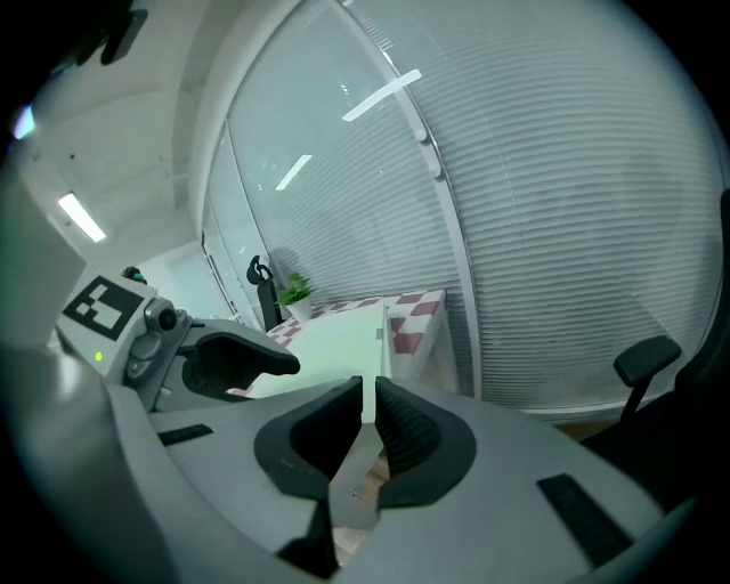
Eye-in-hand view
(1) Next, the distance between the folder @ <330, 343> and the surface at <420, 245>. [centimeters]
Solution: 39.8 cm
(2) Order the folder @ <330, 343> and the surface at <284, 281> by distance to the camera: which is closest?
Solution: the folder @ <330, 343>
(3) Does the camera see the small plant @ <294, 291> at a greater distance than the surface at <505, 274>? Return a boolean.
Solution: true
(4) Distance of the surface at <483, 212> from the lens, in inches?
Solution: 15.0 in
